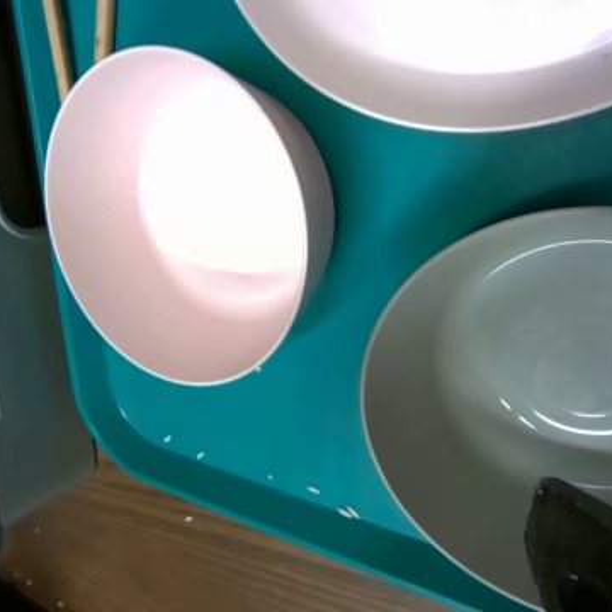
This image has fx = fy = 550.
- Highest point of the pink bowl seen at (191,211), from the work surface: 1.7 inches
